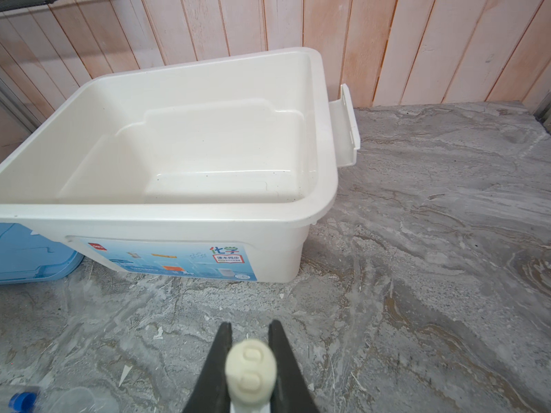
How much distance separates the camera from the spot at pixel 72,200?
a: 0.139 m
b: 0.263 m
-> b: 0.263 m
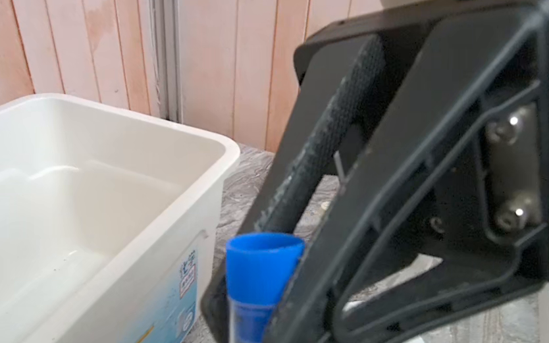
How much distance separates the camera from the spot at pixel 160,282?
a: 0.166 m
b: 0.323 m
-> b: 0.323 m
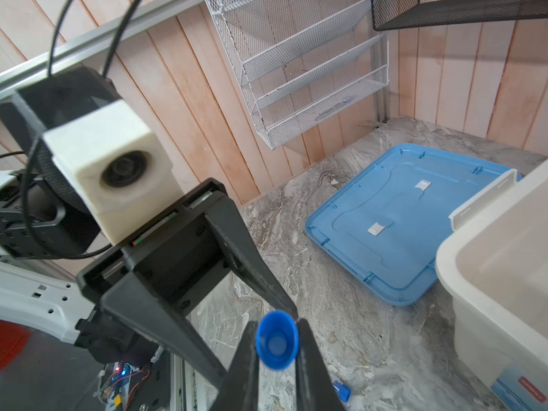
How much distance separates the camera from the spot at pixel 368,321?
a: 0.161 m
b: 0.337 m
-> b: 0.337 m
